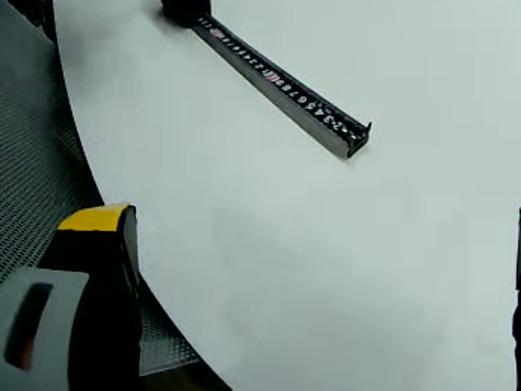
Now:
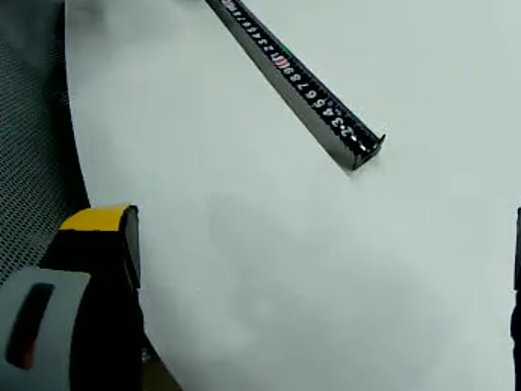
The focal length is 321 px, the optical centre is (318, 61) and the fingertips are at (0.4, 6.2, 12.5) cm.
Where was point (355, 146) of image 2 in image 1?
[347, 137]
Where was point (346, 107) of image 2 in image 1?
[334, 106]
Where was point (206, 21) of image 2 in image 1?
[197, 49]
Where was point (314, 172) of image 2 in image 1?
[314, 164]
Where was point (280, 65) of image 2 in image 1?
[271, 79]
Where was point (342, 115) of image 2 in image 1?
[331, 113]
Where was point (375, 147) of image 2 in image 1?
[364, 135]
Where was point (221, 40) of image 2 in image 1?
[213, 64]
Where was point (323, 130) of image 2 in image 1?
[317, 127]
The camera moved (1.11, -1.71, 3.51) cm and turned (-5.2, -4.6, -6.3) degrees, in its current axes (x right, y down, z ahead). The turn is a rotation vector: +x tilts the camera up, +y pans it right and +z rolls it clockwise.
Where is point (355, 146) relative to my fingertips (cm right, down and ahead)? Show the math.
Same point in image 1: (347, 137)
Lens distortion: small
With the camera's turn undone = (347, 137) rotated by (5.2, 4.6, 6.3) degrees = (366, 111)
Shift in y = 111 - 146 = -35 px
Pixels from centre = 111 - 61 = 50 px
Depth = (focal length × move down - pixels from centre × move ahead) / shift = (321 × (-1.71) - 50 × 3.51) / (-35) = (-548.91 - 175.5) / (-35) = -724.41 / (-35) = 20.7 cm
Right of the camera ≈ 2.5 cm
Down from the camera ≈ 5.7 cm
From the fingertips = (right, down, depth) - fingertips = (2.5, 5.7, 20.7) - (0.4, 6.2, 12.5) = (2.1, -0.5, 8.2) cm
Between the fingers? no
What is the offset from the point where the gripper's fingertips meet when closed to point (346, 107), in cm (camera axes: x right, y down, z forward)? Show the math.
Same point in image 1: (334, 106)
Lens distortion: small
With the camera's turn undone = (334, 106) rotated by (5.2, 4.6, 6.3) degrees = (356, 80)
Shift in y = 80 - 107 = -27 px
Pixels from centre = 80 - 61 = 19 px
Depth = (focal length × move down - pixels from centre × move ahead) / shift = (321 × (-1.71) - 19 × 3.51) / (-27) = (-548.91 - 66.69) / (-27) = -615.6 / (-27) = 22.8 cm
Right of the camera = (x - centre x) × depth / focal length = (346 - 318) × 22.8 / 321 = 2.0 cm
Down from the camera = (y - centre y) × depth / focal length = (107 - 61) × 22.8 / 321 = 3.3 cm
From the fingertips = (right, down, depth) - fingertips = (2.0, 3.3, 22.8) - (0.4, 6.2, 12.5) = (1.6, -2.9, 10.3) cm
Between the fingers? no
